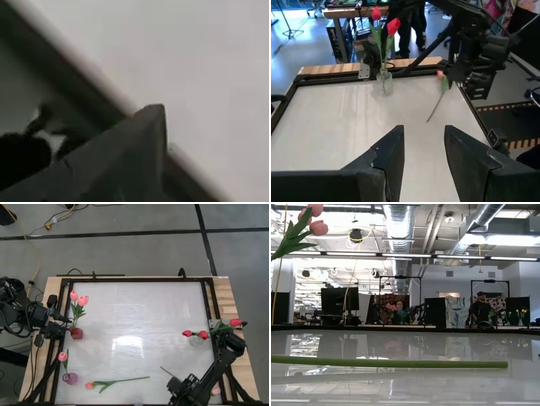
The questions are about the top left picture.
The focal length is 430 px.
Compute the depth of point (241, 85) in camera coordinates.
around 16.7 centimeters
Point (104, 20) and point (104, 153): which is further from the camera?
point (104, 20)
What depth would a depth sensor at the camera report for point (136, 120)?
around 9.7 centimeters
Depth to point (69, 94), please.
around 18.0 centimeters
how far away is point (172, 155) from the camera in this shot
around 18.3 centimeters
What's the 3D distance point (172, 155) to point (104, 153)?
around 10.5 centimeters
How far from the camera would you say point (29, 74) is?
around 17.9 centimeters
